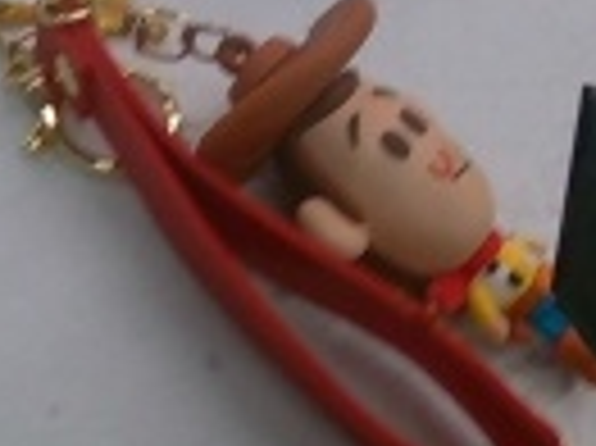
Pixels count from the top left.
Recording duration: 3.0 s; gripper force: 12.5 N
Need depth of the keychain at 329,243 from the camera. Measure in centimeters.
The camera sees the keychain at 329,243 at a depth of 15.1 cm.

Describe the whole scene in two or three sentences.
A keychain with a small cartoon cowboy figure lies on a pale, plain surface. A looped red strap runs diagonally beside the figure, with gold-coloured metal hardware at the upper left. A dark object edges into view on the right, and the picture is somewhat blurry.

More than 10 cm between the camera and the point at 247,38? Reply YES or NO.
YES

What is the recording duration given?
3.0 s

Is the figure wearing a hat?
Yes, it is.

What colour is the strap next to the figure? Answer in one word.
Red

